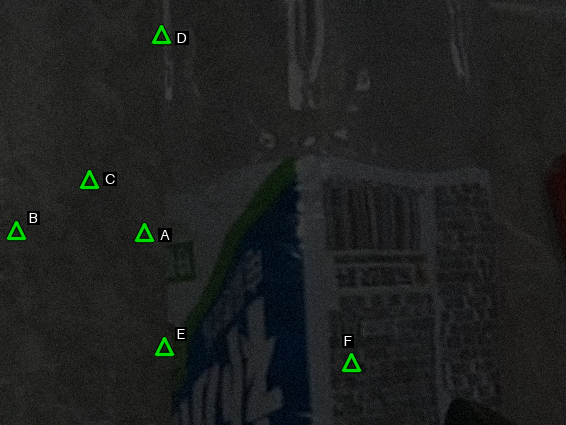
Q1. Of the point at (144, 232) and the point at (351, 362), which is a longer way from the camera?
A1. That's the point at (144, 232).

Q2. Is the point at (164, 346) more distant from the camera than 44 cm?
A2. no

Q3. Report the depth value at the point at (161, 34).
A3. Depth: 22.8 cm.

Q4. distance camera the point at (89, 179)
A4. It's 21.9 cm away.

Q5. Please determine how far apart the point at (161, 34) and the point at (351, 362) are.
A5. Straight line: 10.8 cm.

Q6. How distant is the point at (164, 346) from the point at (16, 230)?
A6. About 4.7 cm, straight-line.

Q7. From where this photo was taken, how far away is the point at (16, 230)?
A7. I'd estimate 21.2 cm.

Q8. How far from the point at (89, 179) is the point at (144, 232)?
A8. Best guess: 1.9 cm.

